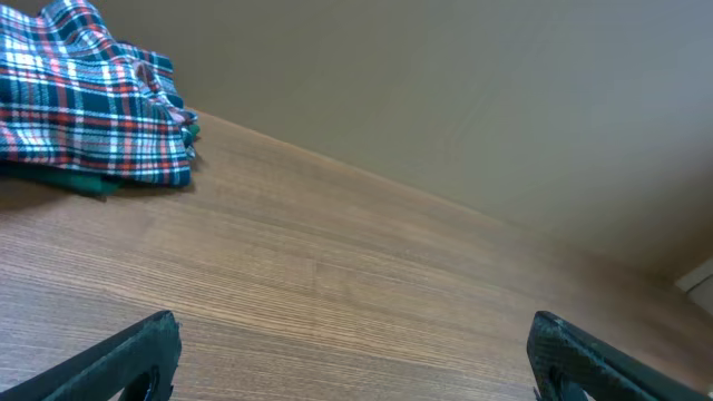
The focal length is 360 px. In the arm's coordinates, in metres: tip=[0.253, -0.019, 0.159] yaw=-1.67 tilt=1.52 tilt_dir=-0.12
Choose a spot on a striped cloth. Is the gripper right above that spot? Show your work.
Striped cloth: at (95, 118)
Where the gripper would land: below the image
Error right in the image ≈ -0.202 m
Error up in the image ≈ 0.239 m
Image right, in the arm's axes = (cos(yaw), sin(yaw)) = (cos(-1.67), sin(-1.67)) = (-0.099, -0.995)
Image up, in the arm's axes = (-sin(yaw), cos(yaw)) = (0.995, -0.099)
Move = error right × image right + error up × image up = -0.202 × (-0.099, -0.995) + 0.239 × (0.995, -0.099) = (0.258, 0.177) m
Goal = tip + move = (0.253, -0.019) + (0.258, 0.177) = (0.511, 0.158) m
Distance to move = √(0.258² + 0.177²) = 0.313 m
Lined up (within 0.02 m)? 0.313 ≥ 0.02, so no
